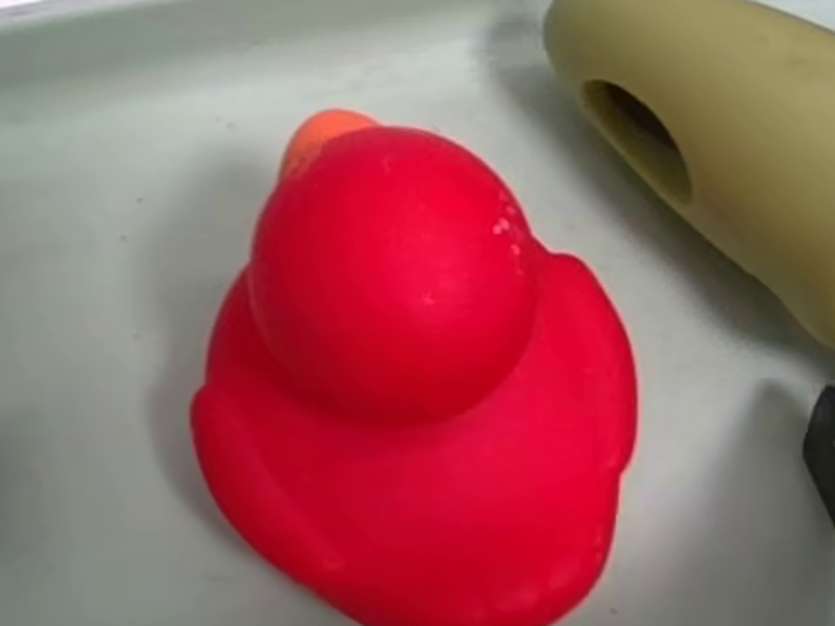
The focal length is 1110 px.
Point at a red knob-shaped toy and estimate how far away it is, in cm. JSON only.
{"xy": [418, 392], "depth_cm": 9.9}
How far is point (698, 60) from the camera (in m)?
0.117
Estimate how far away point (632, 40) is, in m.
0.120
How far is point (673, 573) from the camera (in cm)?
12.9
